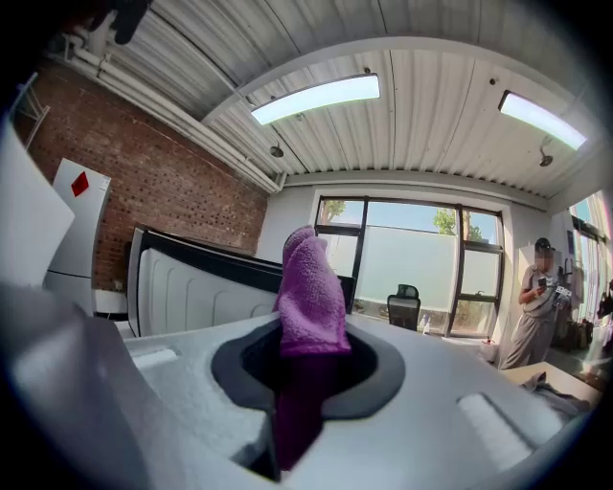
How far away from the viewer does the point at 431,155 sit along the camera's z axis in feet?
4.47

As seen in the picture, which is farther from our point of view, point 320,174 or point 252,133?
point 320,174

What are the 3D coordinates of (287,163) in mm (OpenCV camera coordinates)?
(-374, -1403, 2340)

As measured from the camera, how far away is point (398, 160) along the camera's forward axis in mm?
1673

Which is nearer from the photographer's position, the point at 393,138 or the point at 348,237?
the point at 393,138

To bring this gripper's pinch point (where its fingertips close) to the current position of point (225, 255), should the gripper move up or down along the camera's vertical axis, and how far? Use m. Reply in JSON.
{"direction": "up", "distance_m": 0.038}

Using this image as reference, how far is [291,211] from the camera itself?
271.5 centimetres

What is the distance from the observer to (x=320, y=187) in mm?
2528

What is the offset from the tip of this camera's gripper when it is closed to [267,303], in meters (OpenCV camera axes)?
(-0.037, 0.012, 0.037)

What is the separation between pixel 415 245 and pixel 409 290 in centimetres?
85.7

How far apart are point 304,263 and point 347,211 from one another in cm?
260.5

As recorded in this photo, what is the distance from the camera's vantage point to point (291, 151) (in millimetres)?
2019

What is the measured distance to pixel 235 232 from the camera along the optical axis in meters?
2.36

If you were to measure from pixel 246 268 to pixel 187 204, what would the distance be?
2195mm

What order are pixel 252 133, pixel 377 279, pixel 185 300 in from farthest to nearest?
1. pixel 377 279
2. pixel 252 133
3. pixel 185 300

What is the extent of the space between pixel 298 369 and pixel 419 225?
2699 mm

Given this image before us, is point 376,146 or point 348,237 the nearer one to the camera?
point 376,146

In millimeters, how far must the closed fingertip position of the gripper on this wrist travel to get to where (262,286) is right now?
57

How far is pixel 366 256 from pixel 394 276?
557 millimetres

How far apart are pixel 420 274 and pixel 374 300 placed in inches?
33.80

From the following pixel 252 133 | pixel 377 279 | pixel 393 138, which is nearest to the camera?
pixel 393 138

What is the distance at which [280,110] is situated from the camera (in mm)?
986

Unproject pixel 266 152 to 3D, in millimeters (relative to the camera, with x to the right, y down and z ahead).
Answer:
(-696, -1484, 2101)

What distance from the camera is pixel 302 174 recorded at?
259.2 cm

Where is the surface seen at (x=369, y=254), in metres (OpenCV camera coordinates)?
(0.999, 0.189, 2.290)

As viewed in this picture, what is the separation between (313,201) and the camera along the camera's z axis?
8.397ft

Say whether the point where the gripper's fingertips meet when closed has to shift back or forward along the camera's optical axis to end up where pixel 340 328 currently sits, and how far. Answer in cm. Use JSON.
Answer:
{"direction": "back", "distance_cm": 2.8}
